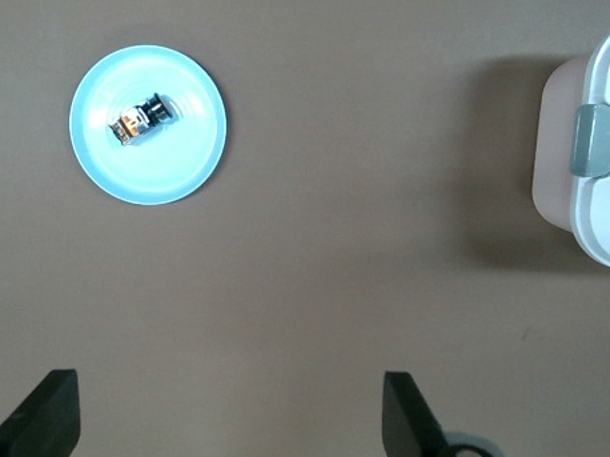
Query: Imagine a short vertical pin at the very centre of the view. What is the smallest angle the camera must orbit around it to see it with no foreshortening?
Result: 79 deg
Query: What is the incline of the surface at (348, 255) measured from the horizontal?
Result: 0 deg
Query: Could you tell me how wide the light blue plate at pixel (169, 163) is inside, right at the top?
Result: 16.6 centimeters
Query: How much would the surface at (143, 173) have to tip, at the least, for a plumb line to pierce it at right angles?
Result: 2 deg
